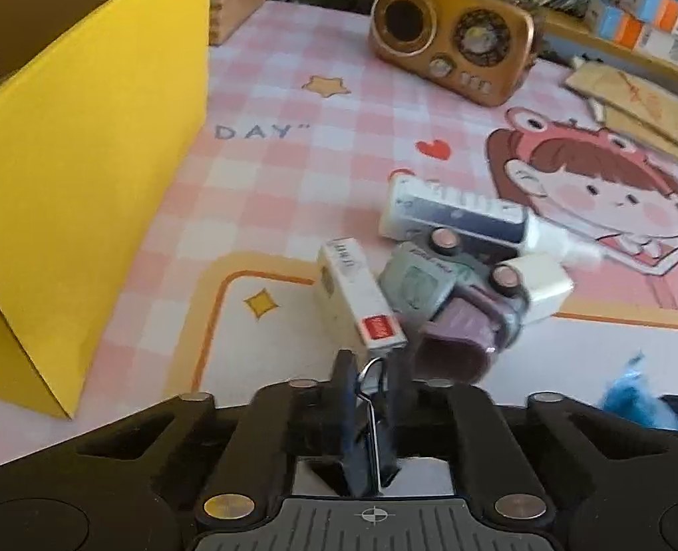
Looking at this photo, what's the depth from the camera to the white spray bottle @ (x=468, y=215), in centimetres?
Close to 23.0 cm.
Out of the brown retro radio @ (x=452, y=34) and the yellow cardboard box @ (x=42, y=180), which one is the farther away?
The brown retro radio is the more distant one.
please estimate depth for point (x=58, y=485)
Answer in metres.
The camera is 0.062 m from point (x=58, y=485).
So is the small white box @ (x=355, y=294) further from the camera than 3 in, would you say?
yes
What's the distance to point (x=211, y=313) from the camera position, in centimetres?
Roughly 21.1 cm.
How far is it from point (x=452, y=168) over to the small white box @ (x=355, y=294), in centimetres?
Straight line: 15.5 cm.
